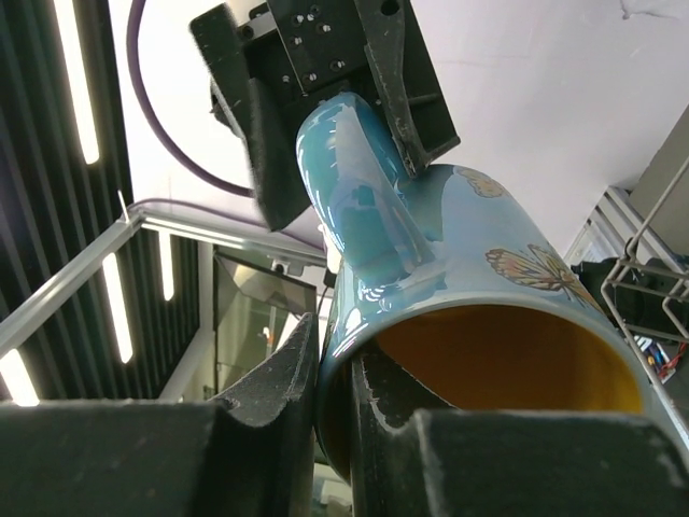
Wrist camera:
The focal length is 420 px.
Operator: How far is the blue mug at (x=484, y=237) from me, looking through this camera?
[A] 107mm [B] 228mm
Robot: [A]
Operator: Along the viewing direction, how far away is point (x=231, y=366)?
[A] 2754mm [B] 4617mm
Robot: [B]
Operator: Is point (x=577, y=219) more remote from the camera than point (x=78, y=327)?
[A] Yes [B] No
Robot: [B]
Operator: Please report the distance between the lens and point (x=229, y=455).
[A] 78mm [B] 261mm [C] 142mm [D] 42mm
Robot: [D]
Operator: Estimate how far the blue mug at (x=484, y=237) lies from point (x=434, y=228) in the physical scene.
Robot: 13mm.
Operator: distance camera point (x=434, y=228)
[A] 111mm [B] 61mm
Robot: [A]
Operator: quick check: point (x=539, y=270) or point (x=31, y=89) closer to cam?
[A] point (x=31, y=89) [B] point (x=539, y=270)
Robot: [B]
